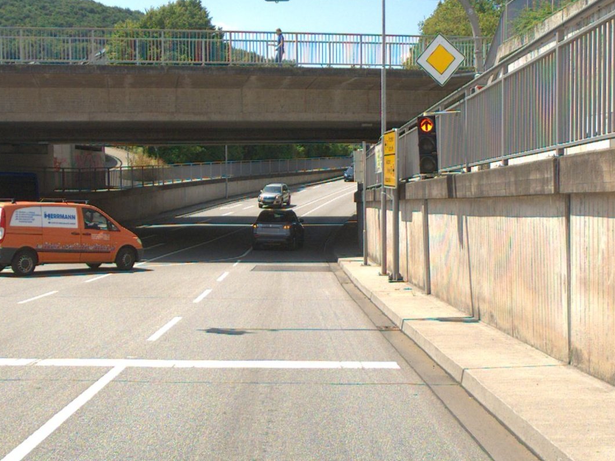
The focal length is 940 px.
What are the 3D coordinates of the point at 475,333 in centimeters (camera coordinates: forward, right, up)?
(1174, 210, -123)

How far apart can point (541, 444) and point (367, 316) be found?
9.01 metres

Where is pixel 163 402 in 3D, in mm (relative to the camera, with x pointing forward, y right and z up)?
(8102, -1247, -1417)

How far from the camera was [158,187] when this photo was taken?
208 ft

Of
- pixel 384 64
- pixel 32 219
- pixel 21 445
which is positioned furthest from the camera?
pixel 384 64

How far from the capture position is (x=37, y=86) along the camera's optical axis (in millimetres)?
34234

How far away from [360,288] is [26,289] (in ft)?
24.6

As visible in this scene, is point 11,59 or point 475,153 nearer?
point 475,153

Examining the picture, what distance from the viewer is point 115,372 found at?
9.62 meters

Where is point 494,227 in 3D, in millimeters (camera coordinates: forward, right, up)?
(12668, 2524, 38)

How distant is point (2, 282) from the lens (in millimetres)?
22657

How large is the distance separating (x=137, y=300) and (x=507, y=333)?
28.2ft

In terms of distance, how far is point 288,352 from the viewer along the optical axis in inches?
437

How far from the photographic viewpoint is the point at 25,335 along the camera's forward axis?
12654 mm

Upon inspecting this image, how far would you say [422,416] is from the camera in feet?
24.3

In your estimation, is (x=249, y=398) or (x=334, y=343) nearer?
(x=249, y=398)

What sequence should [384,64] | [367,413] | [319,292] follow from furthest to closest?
[384,64], [319,292], [367,413]

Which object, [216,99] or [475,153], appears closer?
[475,153]

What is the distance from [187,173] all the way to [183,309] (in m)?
55.2

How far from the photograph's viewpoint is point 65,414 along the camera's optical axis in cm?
746

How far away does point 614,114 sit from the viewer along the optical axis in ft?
26.8

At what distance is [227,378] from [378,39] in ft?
86.7

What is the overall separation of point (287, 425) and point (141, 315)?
8435 millimetres
